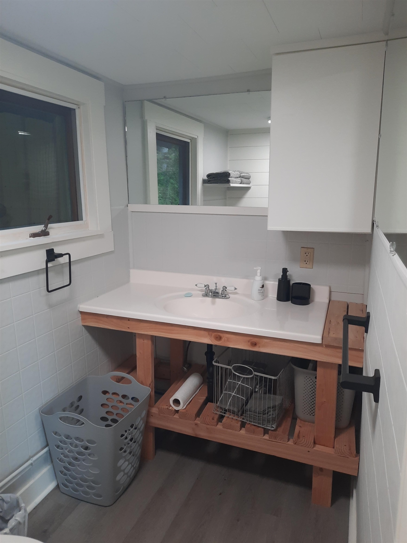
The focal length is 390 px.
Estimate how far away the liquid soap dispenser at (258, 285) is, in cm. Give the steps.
Edges: (257, 267), (257, 300)
Physical size ≈ 18.8 cm
Size in pixels = 300 - 267 = 33 px
Depth = focal length × physical size / size in pixels = 390 × 18.8 / 33 = 222.2 cm
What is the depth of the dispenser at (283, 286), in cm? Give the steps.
Edges: (284, 267), (283, 301)
Physical size ≈ 18.8 cm
Size in pixels = √((284 - 283)² + (301 - 267)²) = 34 px
Depth = focal length × physical size / size in pixels = 390 × 18.8 / 34 = 215.6 cm
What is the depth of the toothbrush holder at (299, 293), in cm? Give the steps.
Edges: (300, 282), (300, 305)
Physical size ≈ 12.5 cm
Size in pixels = 305 - 282 = 23 px
Depth = focal length × physical size / size in pixels = 390 × 12.5 / 23 = 212.0 cm
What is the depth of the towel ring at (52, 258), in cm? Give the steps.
Edges: (51, 248), (52, 292)
Physical size ≈ 20.6 cm
Size in pixels = √((52 - 51)² + (292 - 248)²) = 44 px
Depth = focal length × physical size / size in pixels = 390 × 20.6 / 44 = 182.6 cm
